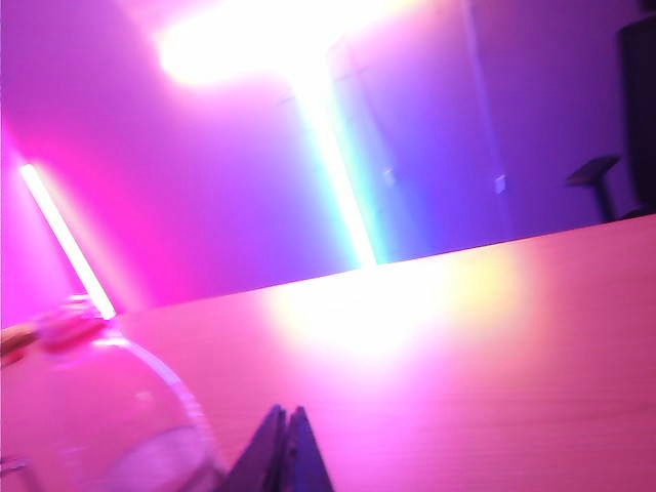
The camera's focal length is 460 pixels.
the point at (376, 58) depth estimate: 1.78 meters.
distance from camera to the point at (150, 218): 2.27 meters.
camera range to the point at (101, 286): 2.46 meters.
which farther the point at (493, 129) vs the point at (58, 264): The point at (58, 264).
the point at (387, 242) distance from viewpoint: 2.01 meters.
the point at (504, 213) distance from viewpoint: 1.81 meters.
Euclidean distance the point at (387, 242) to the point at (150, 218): 1.16 meters.
